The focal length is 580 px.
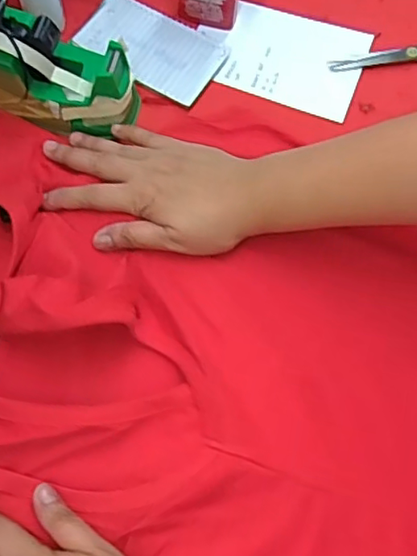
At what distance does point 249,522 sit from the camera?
0.41 metres

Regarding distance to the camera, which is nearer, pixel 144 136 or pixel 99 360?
pixel 99 360

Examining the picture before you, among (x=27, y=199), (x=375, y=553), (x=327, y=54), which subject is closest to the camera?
(x=375, y=553)

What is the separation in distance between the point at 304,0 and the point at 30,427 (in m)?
0.49

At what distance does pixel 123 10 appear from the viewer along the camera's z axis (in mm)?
574

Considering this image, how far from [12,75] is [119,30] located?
0.13m

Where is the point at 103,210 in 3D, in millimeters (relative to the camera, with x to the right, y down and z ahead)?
(-86, -55, 471)

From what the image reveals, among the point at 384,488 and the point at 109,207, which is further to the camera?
the point at 109,207

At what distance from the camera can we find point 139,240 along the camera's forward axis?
45.8cm

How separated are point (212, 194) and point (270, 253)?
7.2cm

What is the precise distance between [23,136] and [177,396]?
0.26 metres

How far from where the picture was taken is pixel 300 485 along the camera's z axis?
41.3cm

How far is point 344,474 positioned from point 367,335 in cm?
11.0

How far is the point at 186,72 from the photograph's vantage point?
1.825 feet

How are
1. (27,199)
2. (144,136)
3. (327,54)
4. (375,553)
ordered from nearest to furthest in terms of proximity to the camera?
(375,553) < (27,199) < (144,136) < (327,54)

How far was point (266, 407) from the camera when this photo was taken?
439 millimetres

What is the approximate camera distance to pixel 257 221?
0.44 metres

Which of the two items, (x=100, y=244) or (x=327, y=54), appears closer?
(x=100, y=244)

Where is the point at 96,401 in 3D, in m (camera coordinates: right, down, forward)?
(-0.083, 0.091, 0.425)

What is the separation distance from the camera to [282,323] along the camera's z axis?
0.46 metres

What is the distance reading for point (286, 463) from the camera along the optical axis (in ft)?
1.38

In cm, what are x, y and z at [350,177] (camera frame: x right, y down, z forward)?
(9.4, -6.7, 39.2)

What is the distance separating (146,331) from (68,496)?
131 mm
